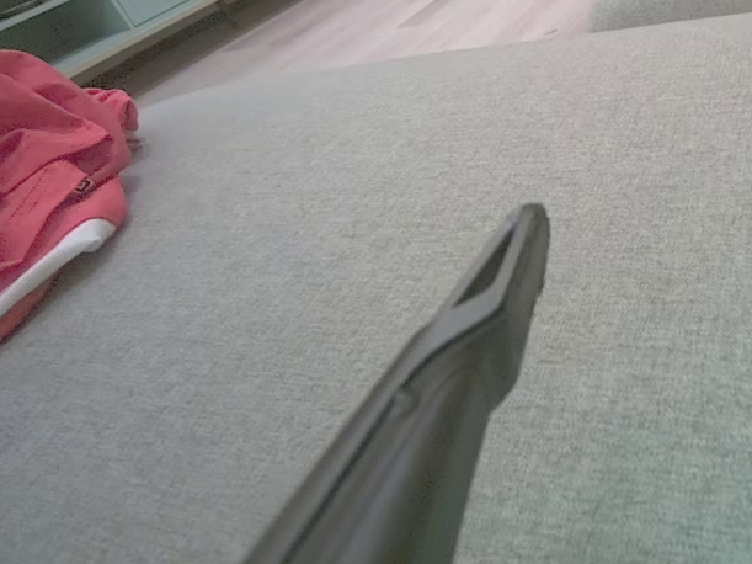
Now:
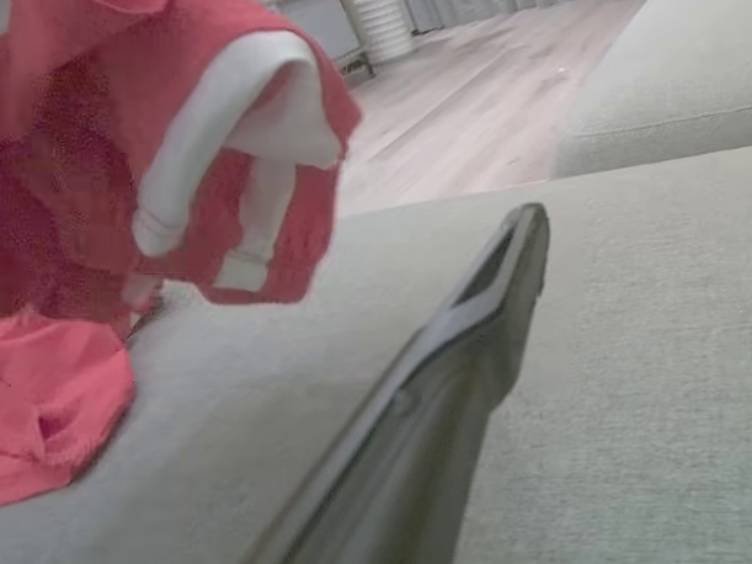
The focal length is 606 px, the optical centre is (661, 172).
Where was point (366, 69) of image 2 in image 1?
out of view
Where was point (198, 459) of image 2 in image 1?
[129, 332]
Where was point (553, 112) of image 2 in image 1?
out of view
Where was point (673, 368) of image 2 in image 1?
[745, 270]
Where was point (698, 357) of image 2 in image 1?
out of view
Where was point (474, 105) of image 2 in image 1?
out of view
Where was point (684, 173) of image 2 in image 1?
out of view
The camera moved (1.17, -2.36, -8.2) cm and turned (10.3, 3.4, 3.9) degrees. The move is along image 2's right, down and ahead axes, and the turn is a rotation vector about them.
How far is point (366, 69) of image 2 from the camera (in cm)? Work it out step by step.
In image 1: out of view, so can't triangulate
Estimated depth ≈ 323.3 cm
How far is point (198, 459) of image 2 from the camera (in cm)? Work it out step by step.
In image 1: (129, 332)
Lens distortion: too large to triangulate
Estimated depth ≈ 27.1 cm
